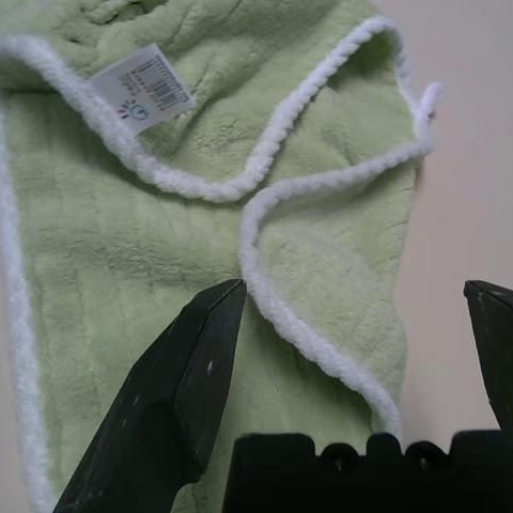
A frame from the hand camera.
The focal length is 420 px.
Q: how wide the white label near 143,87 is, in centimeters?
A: 2.3
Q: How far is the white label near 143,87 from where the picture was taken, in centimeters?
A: 14.2
